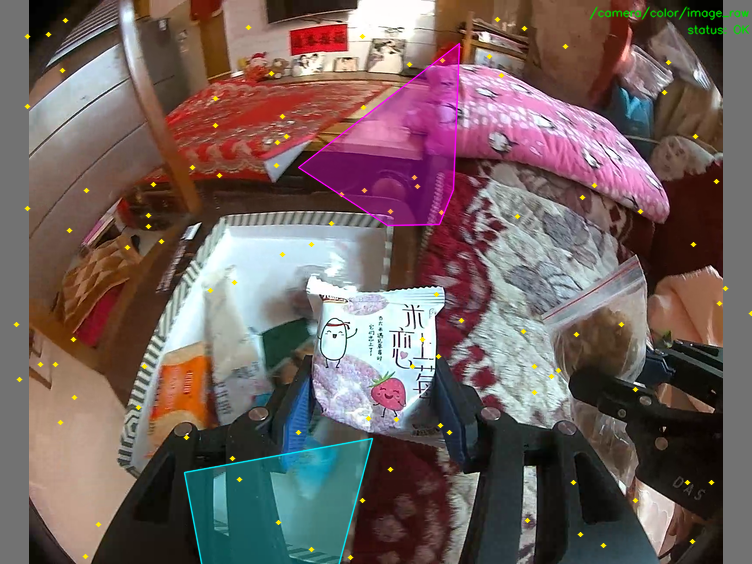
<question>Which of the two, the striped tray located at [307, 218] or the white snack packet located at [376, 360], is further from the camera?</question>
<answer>the striped tray</answer>
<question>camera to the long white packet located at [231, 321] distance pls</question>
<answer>approximately 0.215 m</answer>
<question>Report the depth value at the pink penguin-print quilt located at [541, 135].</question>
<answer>approximately 0.339 m</answer>
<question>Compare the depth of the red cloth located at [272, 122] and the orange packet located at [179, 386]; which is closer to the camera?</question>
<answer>the orange packet</answer>
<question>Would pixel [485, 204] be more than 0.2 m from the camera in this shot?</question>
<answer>yes</answer>
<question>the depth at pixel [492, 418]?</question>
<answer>approximately 0.073 m</answer>
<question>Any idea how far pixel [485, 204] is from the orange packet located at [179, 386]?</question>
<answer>approximately 0.456 m</answer>
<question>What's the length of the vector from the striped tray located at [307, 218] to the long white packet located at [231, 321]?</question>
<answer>approximately 0.152 m</answer>
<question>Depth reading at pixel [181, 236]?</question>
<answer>approximately 0.340 m</answer>
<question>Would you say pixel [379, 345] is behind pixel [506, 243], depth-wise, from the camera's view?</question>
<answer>no</answer>
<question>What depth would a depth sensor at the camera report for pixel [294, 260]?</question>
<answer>approximately 0.299 m</answer>
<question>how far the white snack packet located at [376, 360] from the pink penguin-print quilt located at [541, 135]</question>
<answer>approximately 0.481 m</answer>
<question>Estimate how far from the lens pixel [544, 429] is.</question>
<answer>approximately 0.068 m</answer>
